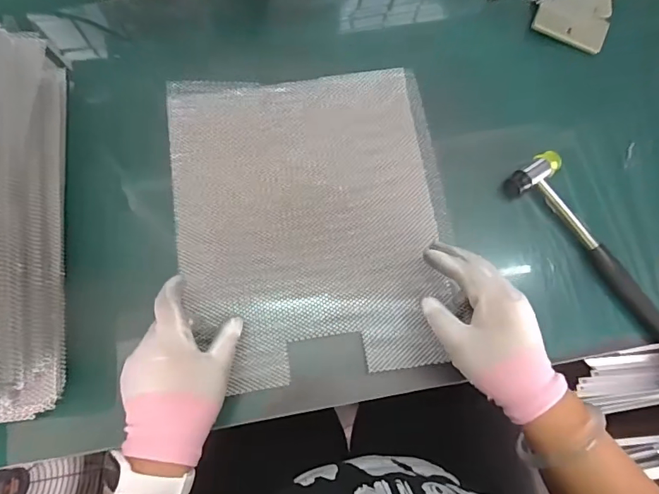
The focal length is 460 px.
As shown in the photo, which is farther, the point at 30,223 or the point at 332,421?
the point at 332,421

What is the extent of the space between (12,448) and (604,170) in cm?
91.0

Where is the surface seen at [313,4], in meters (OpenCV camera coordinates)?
(-0.021, -0.322, 0.609)

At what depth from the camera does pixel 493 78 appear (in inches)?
34.26

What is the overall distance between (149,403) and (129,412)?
0.029 metres

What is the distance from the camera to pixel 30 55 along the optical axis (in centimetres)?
44.1

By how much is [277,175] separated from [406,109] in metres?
0.164

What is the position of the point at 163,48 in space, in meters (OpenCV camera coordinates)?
(-0.233, -0.279, 0.639)

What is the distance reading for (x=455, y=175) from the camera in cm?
102.5

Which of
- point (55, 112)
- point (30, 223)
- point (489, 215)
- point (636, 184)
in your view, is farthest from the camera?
point (489, 215)

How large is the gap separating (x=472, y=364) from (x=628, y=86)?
0.578 m

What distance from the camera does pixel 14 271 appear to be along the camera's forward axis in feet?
1.248

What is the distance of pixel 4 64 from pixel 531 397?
0.546 metres

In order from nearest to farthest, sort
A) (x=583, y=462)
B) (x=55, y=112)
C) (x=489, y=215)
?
(x=583, y=462) < (x=55, y=112) < (x=489, y=215)

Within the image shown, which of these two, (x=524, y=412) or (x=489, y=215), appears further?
(x=489, y=215)

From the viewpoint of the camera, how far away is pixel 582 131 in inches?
31.63

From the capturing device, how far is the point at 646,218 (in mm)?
748

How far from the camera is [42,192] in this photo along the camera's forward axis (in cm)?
44.2

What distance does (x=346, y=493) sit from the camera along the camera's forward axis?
0.324 m

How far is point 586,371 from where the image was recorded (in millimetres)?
673

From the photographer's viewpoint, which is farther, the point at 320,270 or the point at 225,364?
the point at 320,270

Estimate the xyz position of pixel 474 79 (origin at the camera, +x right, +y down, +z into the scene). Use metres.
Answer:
(0.278, -0.322, 0.890)

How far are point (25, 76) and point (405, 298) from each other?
42.8cm
